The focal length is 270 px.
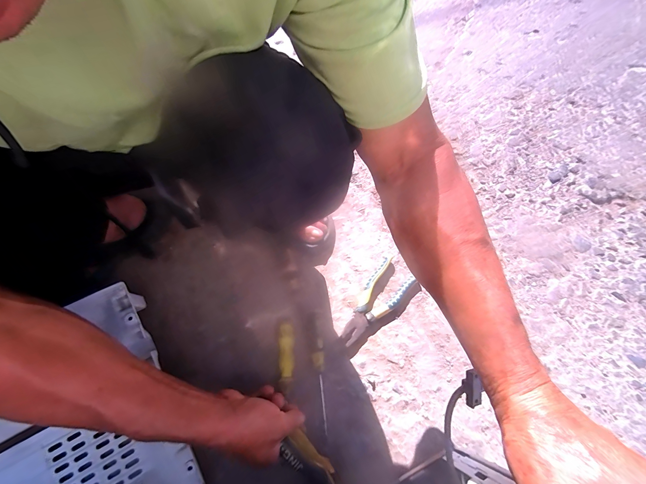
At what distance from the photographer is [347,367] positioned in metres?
0.468

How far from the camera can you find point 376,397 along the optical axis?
17.52 inches

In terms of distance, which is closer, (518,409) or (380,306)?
(518,409)

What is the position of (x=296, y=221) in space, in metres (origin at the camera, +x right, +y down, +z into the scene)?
(-0.031, -0.023, 0.311)

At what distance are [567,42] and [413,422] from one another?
139.5 centimetres

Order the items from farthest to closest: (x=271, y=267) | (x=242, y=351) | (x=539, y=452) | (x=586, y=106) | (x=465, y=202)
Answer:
(x=586, y=106), (x=271, y=267), (x=242, y=351), (x=465, y=202), (x=539, y=452)

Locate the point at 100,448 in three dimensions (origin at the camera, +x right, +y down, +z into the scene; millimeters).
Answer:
(-328, 305, 399)

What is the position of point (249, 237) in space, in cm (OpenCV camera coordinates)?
(-15.3, -1.0, 56.5)

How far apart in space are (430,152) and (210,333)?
46.0 centimetres

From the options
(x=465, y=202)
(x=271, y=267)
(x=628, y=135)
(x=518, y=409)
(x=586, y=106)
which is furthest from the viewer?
(x=586, y=106)

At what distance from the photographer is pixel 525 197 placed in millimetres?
641

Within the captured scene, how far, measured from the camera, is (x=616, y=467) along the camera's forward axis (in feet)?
0.493

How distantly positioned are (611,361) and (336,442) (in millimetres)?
491

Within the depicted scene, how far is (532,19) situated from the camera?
1067 mm

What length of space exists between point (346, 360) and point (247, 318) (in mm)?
193

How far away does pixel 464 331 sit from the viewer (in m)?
0.230

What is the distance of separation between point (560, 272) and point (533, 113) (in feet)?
1.659

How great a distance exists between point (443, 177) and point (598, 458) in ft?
0.703

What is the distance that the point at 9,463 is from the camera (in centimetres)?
38.2

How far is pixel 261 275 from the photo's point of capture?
0.531m

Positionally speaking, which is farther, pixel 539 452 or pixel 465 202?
pixel 465 202

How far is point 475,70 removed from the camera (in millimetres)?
863

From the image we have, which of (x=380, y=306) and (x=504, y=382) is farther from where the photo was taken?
(x=380, y=306)
